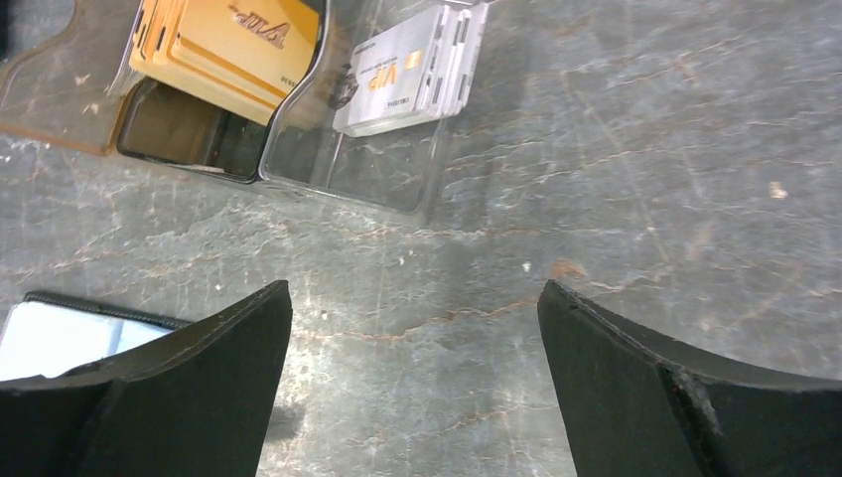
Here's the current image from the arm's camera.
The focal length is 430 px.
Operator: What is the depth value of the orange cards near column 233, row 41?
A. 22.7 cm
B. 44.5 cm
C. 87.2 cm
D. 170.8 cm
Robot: A
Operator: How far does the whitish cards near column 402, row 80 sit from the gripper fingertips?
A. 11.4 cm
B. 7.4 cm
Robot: A
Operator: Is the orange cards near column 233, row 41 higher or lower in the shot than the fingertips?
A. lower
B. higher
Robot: B
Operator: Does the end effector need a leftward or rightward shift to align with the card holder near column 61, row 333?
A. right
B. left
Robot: B
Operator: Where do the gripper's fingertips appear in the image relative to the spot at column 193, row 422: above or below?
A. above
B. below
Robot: A
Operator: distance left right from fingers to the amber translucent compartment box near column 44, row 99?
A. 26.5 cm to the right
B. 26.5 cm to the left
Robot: B
